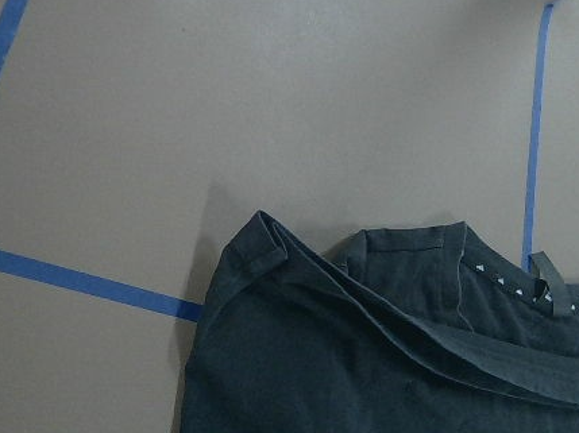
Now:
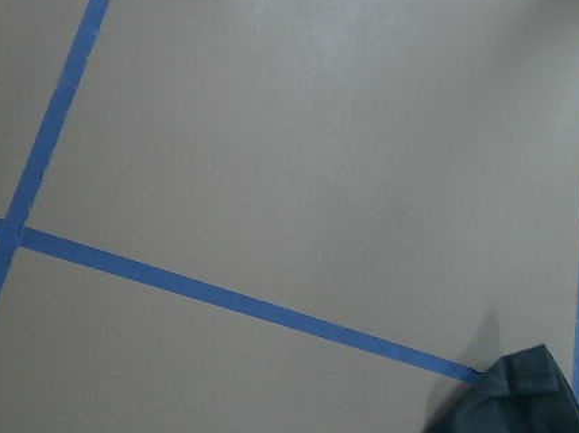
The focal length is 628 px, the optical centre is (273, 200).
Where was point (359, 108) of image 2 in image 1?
[294, 105]
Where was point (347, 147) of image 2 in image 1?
[281, 145]
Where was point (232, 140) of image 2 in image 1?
[160, 141]
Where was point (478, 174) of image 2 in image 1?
[417, 170]
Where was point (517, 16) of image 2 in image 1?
[457, 11]
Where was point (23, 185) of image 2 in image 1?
out of view
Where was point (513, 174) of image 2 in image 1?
[453, 169]
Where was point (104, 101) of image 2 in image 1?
[23, 103]
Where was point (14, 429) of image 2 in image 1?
out of view
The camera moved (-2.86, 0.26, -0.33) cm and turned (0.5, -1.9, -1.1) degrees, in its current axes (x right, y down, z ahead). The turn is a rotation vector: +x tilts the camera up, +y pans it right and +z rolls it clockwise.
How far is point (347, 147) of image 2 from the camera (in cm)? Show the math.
In image 1: (281, 145)
Lens distortion: small
Without the rotation = (281, 145) rotated by (-0.5, 1.9, 1.1) degrees = (303, 151)
Parallax in x = 303 - 347 = -44 px
Pixels from centre = 303 - 273 = 30 px
Depth = (focal length * move right - pixels from centre * move ahead) / parallax = (628 * (-2.86) - 30 * (-0.33)) / (-44) = (-1796.08 - (-9.9)) / (-44) = -1786.18 / (-44) = 40.6 cm
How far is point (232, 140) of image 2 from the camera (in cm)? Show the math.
In image 1: (160, 141)
Lens distortion: small
Without the rotation = (160, 141) rotated by (-0.5, 1.9, 1.1) degrees = (183, 145)
Parallax in x = 183 - 232 = -49 px
Pixels from centre = 183 - 273 = -90 px
Depth = (focal length * move right - pixels from centre * move ahead) / parallax = (628 * (-2.86) - (-90) * (-0.33)) / (-49) = (-1796.08 - 29.7) / (-49) = -1825.78 / (-49) = 37.3 cm
